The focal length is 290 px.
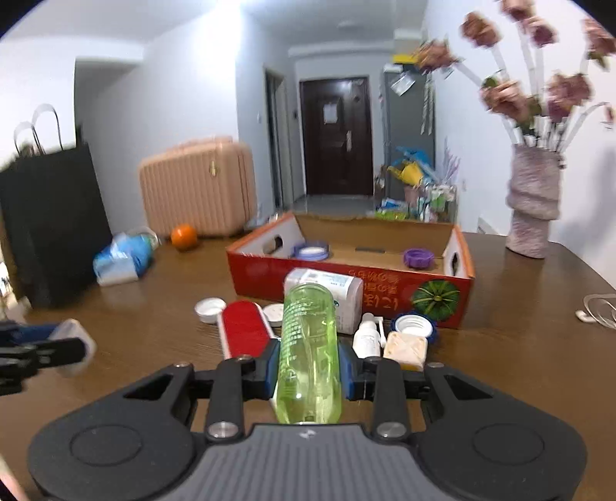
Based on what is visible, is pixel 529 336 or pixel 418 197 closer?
pixel 529 336

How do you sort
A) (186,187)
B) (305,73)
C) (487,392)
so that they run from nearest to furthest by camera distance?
(487,392) < (186,187) < (305,73)

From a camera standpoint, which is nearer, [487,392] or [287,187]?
[487,392]

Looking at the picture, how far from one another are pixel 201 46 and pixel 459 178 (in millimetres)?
2919

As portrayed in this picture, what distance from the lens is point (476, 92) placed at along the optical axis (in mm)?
1211

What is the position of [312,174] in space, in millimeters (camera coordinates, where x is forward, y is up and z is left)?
(4825, 1777, -71)

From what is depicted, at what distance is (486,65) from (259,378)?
5.507ft

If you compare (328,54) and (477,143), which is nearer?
(477,143)

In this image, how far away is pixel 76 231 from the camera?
48.0cm

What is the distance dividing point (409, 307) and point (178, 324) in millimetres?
309

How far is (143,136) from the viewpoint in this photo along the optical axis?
2.81 metres

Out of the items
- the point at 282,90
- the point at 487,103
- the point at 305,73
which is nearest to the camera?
the point at 487,103

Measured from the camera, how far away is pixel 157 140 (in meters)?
2.79

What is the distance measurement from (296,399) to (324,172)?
16.407ft

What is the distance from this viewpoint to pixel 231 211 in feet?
2.16

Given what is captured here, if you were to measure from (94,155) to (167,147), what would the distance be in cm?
154.5

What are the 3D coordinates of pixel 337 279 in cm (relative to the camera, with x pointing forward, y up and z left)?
(32.0, -0.4, -3.2)

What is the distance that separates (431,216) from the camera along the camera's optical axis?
2.01 meters

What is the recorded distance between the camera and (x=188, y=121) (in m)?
2.64

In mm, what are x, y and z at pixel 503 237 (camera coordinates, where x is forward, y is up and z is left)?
(617, 101, -506)

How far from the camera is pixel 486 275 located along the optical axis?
17.34 inches

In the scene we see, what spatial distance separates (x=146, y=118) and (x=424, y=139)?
325.3cm

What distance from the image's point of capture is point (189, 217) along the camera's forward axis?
68.1cm
